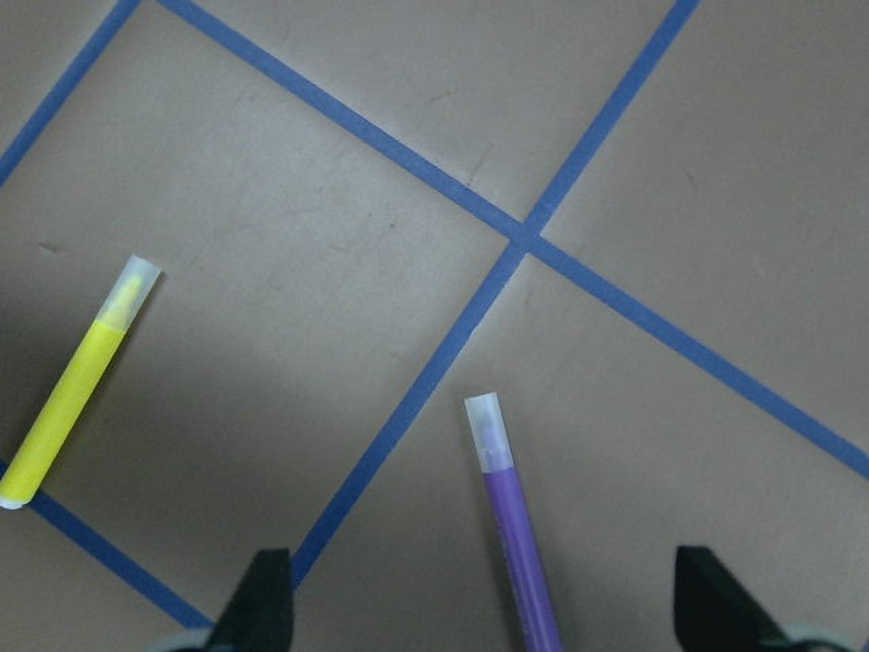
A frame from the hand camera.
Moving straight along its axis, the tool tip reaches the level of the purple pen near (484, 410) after 13 centimeters.
